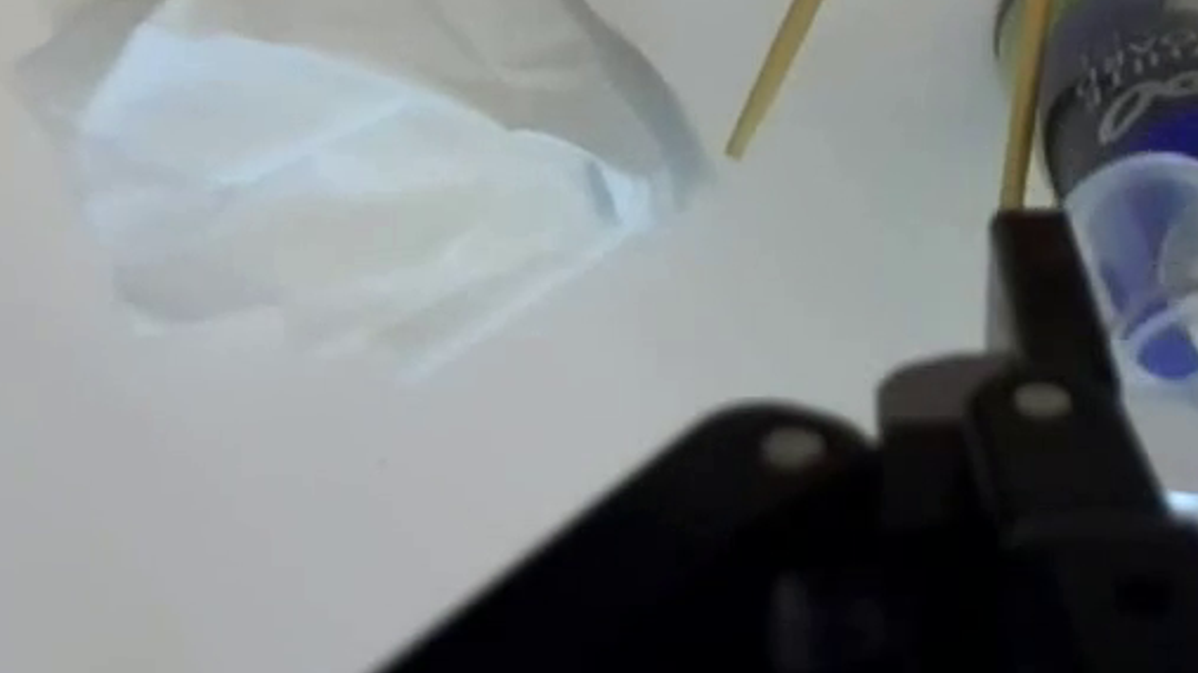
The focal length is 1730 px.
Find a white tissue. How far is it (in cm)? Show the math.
Position in the image: (367, 128)
Opposite edges: (116, 278), (580, 0)
Span in the image = sqrt((580 - 116)**2 + (278 - 0)**2) = 541 px
Real span ~ 13.1 cm
Depth = focal length * real span / span in the image = 1730 * 13.1 / 541 = 41.9 cm
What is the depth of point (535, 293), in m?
0.427
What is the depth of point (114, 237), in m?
0.411
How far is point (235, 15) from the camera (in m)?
0.375
